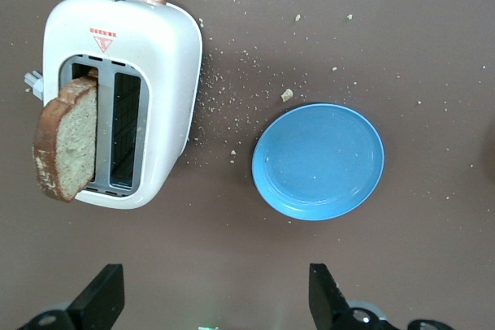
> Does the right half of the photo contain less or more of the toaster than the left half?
less
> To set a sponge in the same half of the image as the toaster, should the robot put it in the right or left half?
left
